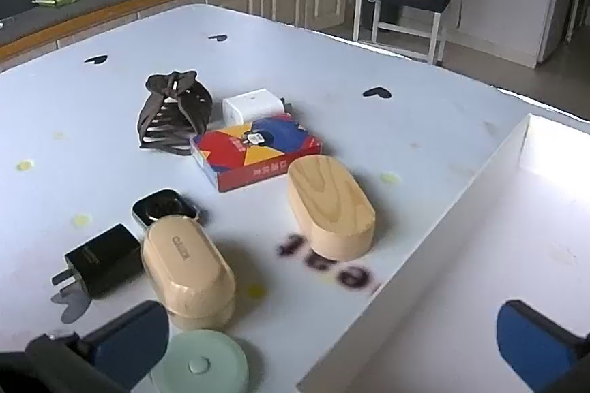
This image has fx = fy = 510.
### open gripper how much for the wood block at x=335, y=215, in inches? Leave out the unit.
1.9

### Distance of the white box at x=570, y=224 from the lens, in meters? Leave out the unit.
0.365

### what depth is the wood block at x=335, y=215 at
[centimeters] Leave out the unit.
32.8

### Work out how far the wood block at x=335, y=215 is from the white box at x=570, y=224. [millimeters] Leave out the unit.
186

